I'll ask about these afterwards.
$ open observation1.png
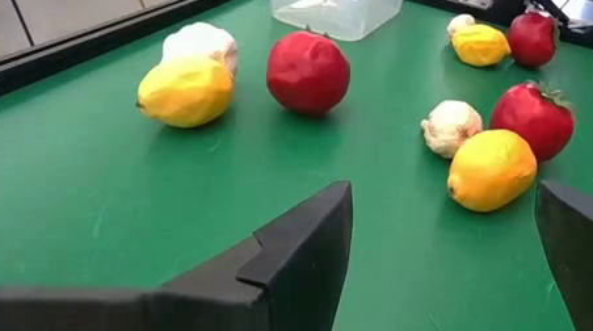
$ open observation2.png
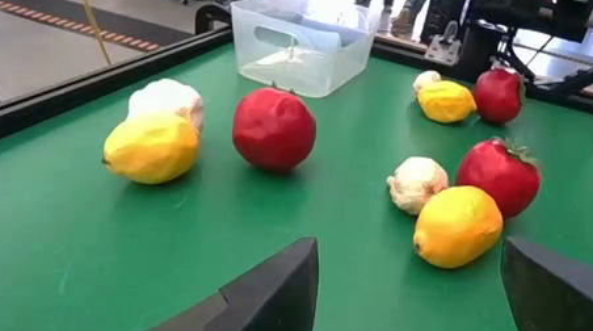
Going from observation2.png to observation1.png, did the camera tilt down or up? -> down
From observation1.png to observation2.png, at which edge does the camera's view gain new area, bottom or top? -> top
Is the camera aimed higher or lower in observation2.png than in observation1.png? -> higher
